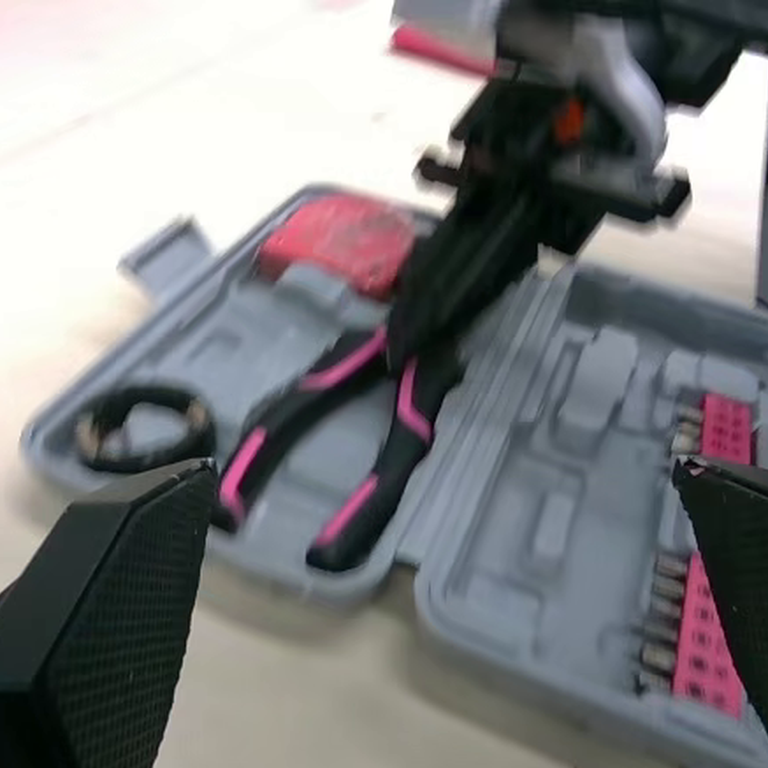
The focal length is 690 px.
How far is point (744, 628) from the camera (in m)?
0.085
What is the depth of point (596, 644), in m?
0.184
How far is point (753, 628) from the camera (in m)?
0.083
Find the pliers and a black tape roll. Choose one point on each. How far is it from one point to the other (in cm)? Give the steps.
Pliers: pixel (352, 364), depth ~ 24.3 cm
Black tape roll: pixel (102, 417), depth ~ 22.2 cm
Difference in the image plane ~ 8.1 cm
Depth difference = 24.3 - 22.2 = 2.1 cm
Distance = sqrt(difference in the image plane**2 + depth difference**2) = sqrt(8.1**2 + 2.1**2) = 8.4 cm
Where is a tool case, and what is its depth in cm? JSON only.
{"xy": [540, 514], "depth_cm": 21.4}
